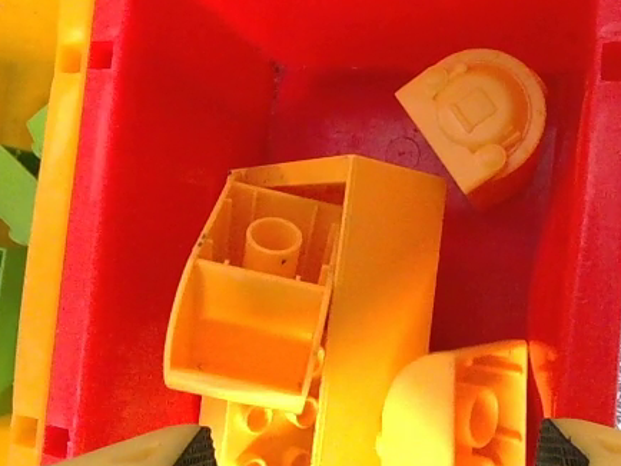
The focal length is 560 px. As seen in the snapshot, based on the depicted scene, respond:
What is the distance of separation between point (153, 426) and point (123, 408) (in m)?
0.014

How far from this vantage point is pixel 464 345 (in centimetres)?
17.3

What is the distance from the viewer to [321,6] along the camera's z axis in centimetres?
14.7

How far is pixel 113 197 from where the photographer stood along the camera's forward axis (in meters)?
0.136

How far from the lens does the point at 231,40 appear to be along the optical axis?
0.168 m

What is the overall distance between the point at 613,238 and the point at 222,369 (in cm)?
8.5

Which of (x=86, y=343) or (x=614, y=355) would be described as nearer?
(x=614, y=355)

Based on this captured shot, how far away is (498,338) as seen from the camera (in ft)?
0.555

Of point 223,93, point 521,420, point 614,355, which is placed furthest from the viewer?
point 223,93

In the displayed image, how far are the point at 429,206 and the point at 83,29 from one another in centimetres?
9.3

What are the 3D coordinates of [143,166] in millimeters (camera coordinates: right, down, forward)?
(-41, -16, 143)

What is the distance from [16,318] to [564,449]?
201 millimetres

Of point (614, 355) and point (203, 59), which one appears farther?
point (203, 59)

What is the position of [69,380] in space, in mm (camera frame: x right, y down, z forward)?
(-55, 34, 133)

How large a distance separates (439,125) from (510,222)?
0.053 meters

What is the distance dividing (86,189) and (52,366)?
4.2 cm

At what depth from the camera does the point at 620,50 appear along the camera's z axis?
0.097 metres

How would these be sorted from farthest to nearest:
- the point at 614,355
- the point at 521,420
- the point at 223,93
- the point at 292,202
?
the point at 223,93, the point at 292,202, the point at 521,420, the point at 614,355

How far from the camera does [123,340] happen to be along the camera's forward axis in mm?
142

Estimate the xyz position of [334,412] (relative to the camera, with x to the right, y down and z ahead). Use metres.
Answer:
(0.005, 0.040, 0.124)

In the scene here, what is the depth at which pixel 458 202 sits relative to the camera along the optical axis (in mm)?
176

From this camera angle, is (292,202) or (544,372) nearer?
(544,372)

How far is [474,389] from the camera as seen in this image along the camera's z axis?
11.8cm
